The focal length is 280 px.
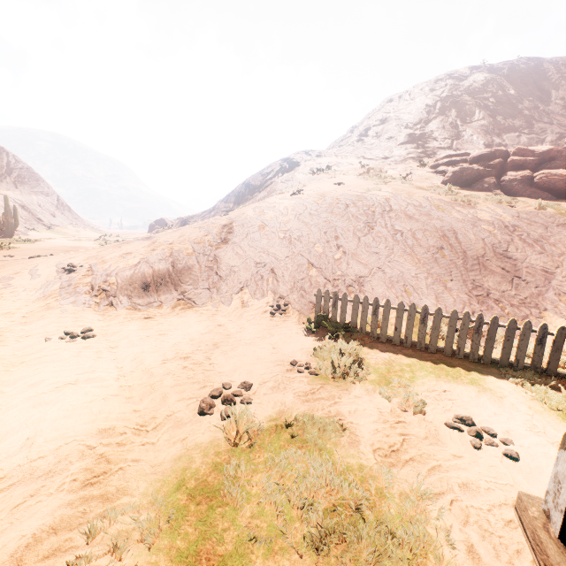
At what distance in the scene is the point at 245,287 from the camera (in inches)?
347

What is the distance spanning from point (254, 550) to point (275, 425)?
55.6 inches

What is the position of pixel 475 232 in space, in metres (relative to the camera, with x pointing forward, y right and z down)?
(10.32, 7.01, -1.85)

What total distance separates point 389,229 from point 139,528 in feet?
35.2

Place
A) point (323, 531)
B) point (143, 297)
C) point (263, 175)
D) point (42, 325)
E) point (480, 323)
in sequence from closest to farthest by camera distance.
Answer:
point (323, 531) → point (480, 323) → point (42, 325) → point (143, 297) → point (263, 175)

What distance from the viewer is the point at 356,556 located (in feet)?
6.82

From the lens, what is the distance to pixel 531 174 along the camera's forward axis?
14.7 metres

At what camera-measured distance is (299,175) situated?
76.6 ft

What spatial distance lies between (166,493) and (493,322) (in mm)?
6150

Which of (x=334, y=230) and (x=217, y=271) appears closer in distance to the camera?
(x=217, y=271)

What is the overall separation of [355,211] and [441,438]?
31.7ft

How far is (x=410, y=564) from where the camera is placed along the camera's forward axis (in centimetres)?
212

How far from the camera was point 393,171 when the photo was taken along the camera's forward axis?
71.1 feet

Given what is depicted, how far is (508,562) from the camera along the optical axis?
2.21 m

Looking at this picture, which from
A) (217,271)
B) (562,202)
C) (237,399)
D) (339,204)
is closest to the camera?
(237,399)

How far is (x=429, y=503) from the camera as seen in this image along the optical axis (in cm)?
266

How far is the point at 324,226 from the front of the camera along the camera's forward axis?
11.2 metres

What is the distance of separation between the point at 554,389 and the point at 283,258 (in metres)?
7.32

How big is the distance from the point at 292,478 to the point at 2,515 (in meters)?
2.45

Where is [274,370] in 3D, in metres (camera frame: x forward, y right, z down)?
(5.00, -0.15, 1.54)

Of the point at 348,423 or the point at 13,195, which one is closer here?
the point at 348,423

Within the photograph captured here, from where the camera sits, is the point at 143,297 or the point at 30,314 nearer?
the point at 30,314

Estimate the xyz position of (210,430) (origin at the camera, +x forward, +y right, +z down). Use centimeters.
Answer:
(343, -87, 178)
